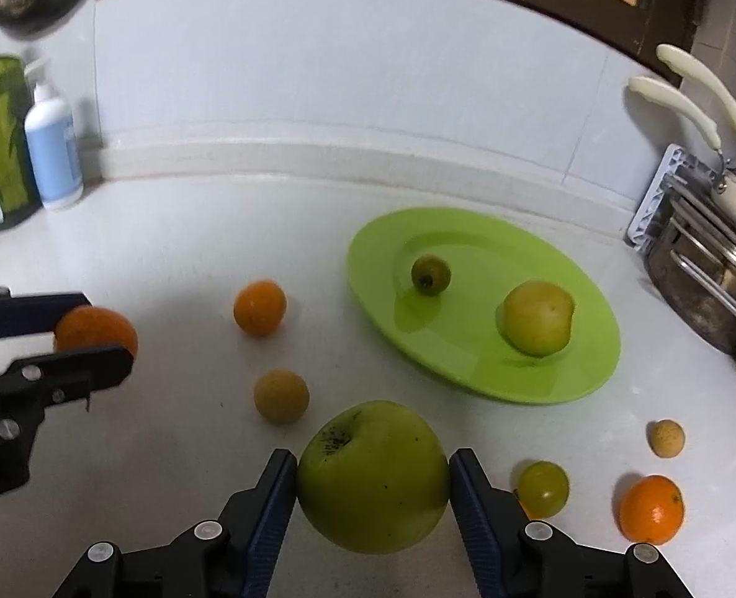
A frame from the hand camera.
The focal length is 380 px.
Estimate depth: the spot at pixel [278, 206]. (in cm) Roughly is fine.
36 centimeters

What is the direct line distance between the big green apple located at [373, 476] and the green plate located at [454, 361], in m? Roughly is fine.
0.13 meters

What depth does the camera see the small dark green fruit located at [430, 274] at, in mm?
262 millimeters

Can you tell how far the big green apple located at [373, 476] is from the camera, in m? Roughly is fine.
0.09 meters

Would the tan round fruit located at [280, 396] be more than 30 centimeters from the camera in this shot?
nope

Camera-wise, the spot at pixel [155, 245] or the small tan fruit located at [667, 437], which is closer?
the small tan fruit located at [667, 437]

